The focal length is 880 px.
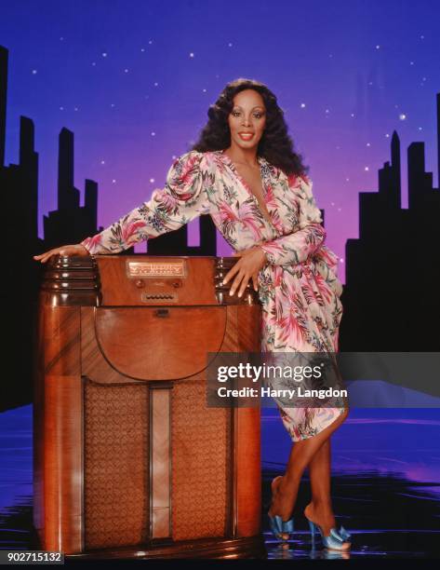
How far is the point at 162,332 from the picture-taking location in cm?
245

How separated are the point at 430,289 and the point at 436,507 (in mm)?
2542

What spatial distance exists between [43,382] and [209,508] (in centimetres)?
59

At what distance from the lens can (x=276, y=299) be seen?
2.71 metres

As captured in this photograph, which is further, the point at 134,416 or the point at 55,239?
the point at 55,239

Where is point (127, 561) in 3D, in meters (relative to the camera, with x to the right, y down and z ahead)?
(-0.25, 0.75, 2.39)

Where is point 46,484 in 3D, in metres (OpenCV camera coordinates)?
(-0.47, 0.54, 2.39)

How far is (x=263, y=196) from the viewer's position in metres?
2.82

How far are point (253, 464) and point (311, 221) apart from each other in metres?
0.80

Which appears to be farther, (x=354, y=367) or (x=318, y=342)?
(x=354, y=367)

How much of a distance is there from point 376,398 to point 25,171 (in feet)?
8.58

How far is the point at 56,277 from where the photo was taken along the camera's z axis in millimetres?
2412

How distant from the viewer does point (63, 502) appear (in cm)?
237

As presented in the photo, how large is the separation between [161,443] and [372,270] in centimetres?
326

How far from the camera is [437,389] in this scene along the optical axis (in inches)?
231

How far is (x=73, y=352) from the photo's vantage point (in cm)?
238

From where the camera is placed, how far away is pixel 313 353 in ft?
8.96

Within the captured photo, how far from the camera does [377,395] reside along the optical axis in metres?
5.70

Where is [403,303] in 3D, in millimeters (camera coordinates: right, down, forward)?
(1143, 113, 5504)

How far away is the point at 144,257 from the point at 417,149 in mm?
3213

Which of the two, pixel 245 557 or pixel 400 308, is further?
pixel 400 308
